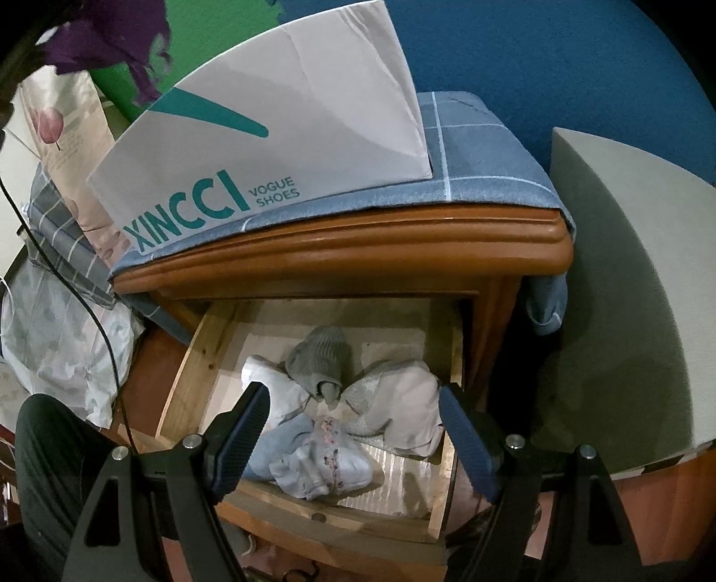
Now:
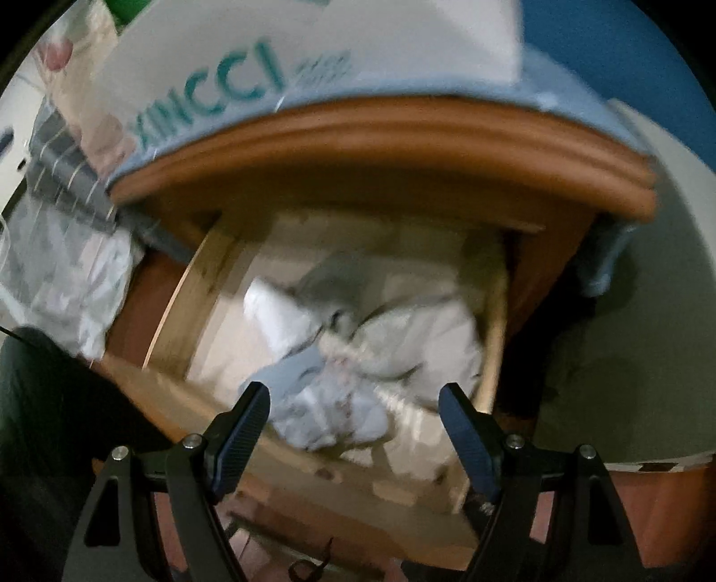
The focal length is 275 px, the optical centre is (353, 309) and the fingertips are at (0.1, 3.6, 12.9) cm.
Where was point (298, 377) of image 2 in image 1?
[291, 440]
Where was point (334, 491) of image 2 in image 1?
[330, 530]
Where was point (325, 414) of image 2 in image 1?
[316, 468]
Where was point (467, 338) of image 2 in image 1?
[429, 394]
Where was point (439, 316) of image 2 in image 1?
[401, 379]
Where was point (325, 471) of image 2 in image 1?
[319, 515]
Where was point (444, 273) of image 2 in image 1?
[413, 337]
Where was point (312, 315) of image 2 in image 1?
[300, 386]
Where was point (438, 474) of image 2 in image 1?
[425, 513]
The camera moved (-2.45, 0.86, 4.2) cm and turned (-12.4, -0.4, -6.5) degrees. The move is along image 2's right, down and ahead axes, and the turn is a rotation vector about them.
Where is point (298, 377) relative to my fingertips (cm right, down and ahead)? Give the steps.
Match in image 1: (291, 440)
Lens distortion: too large to triangulate
Estimated depth ≈ 24.3 cm
Right of the camera ≈ -5.0 cm
Down from the camera ≈ 6.3 cm
Offset = (right, down, depth) − fingertips = (-5.0, 6.3, 24.3) − (0.1, 3.6, 12.9) = (-5.1, 2.7, 11.4) cm
Between the fingers? no
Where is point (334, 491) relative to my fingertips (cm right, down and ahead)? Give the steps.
Match in image 1: (330, 530)
Lens distortion: too large to triangulate
Estimated depth ≈ 15.2 cm
Right of the camera ≈ -1.3 cm
Down from the camera ≈ 12.0 cm
Offset = (right, down, depth) − fingertips = (-1.3, 12.0, 15.2) − (0.1, 3.6, 12.9) = (-1.4, 8.4, 2.3) cm
Between the fingers? no
